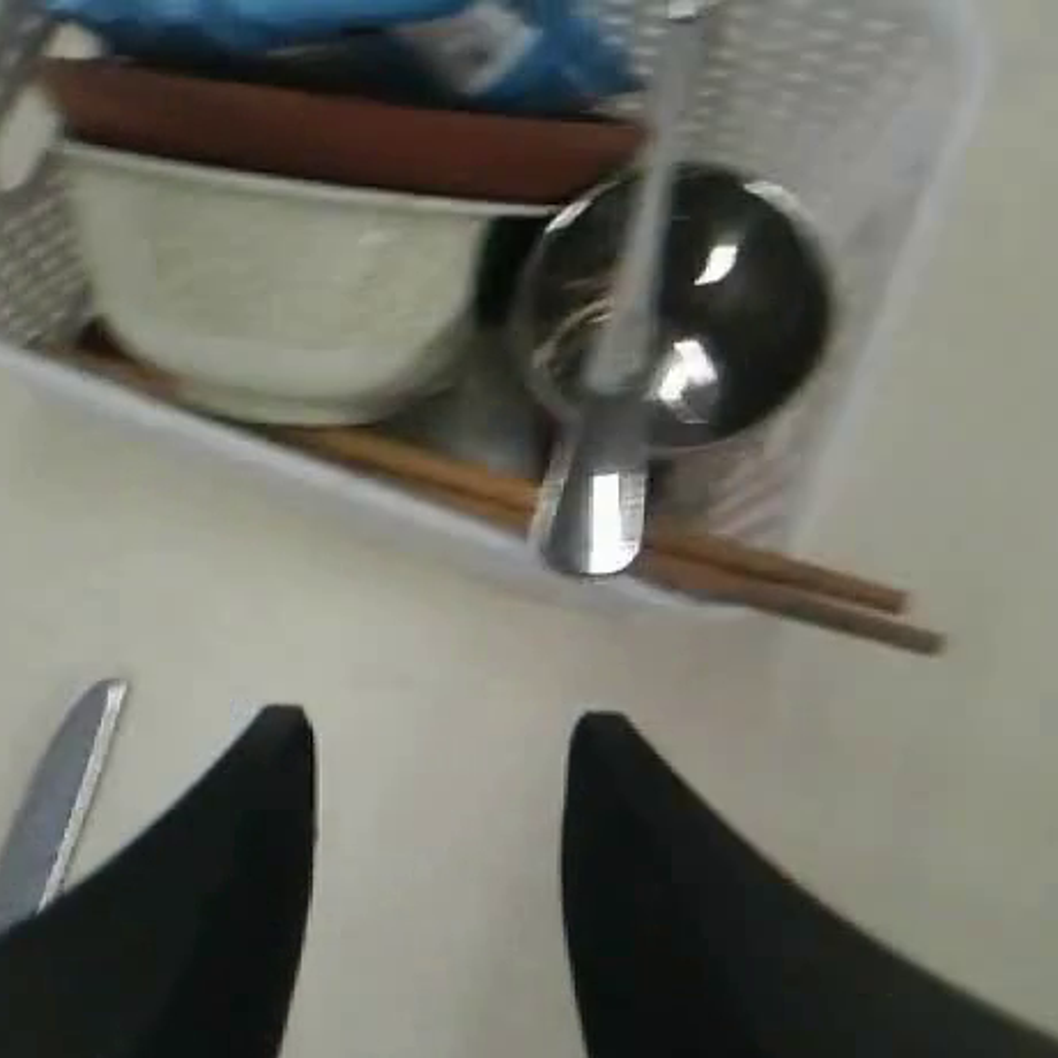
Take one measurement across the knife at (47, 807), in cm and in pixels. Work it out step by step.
Actual size ≈ 1.7 cm
Edges: (23, 799), (84, 820)
Apparent size = √((84 − 23)² + (820 − 799)²) = 65 px
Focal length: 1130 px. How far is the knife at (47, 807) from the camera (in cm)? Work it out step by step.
Distance = focal length × actual size ÷ apparent size = 1130 × 1.7 ÷ 65 = 29.6 cm
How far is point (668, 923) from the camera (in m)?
0.079
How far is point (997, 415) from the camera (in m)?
0.315
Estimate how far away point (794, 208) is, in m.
0.244
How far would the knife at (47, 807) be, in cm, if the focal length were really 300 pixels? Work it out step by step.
Distance = focal length × actual size ÷ apparent size = 300 × 1.7 ÷ 65 = 7.8 cm
